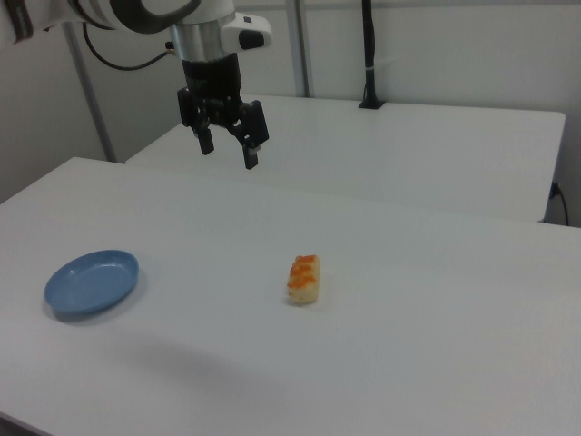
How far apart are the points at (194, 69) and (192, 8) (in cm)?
9.2
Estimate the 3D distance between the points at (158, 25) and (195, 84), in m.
0.120
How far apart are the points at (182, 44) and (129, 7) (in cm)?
11.2
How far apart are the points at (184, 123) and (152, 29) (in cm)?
22.4
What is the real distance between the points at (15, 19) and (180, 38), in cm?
18.6
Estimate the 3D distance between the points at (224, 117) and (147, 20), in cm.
18.9
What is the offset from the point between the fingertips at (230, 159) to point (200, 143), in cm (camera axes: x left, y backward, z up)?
4.7, -0.7, 2.4
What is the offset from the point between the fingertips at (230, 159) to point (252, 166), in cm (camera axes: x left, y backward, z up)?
-3.7, 3.6, -1.4
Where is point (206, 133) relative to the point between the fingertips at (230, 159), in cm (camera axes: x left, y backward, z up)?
3.7, -0.5, 4.1
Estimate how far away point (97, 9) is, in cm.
61.8
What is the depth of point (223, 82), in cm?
73.4
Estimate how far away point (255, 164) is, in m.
0.807
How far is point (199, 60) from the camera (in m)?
0.720
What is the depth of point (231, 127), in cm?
77.0
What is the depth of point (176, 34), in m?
0.697
